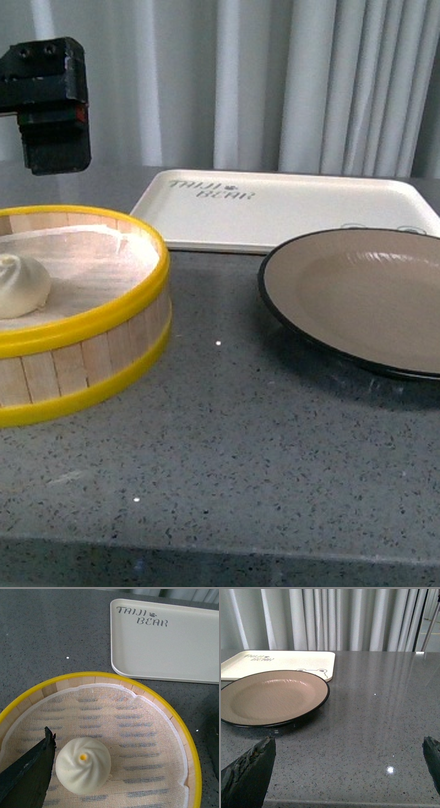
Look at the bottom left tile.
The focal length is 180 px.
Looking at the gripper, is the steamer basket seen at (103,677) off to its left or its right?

left

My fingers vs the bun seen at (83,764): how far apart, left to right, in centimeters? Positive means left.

+3.6

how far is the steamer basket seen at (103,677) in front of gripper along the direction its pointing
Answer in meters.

0.149

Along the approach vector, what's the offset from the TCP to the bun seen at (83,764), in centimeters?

4.2

